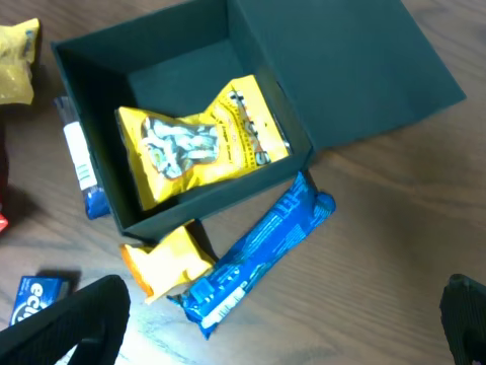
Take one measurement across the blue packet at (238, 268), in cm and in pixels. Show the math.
True size: about 17.3 cm
Edges: (188, 317), (319, 192)
Apparent size = sqrt((319 - 188)^2 + (317 - 192)^2) = 181 px
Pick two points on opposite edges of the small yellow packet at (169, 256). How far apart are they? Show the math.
True size: about 6.5 cm
Edges: (133, 276), (195, 244)
Apparent size = sqrt((195 - 133)^2 + (276 - 244)^2) = 70 px
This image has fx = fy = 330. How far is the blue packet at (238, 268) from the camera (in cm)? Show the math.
Depth = focal length * true size / apparent size = 330 * 17.3 / 181 = 31.5 cm
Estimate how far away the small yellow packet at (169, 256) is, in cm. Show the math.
Depth = focal length * true size / apparent size = 330 * 6.5 / 70 = 30.6 cm
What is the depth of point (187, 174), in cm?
32.5
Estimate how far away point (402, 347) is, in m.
0.334
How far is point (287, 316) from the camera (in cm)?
33.2
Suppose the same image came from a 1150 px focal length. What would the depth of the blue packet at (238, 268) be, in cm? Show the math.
Depth = focal length * true size / apparent size = 1150 * 17.3 / 181 = 109.9 cm
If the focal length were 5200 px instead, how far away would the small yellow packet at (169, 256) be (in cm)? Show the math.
Depth = focal length * true size / apparent size = 5200 * 6.5 / 70 = 482.9 cm
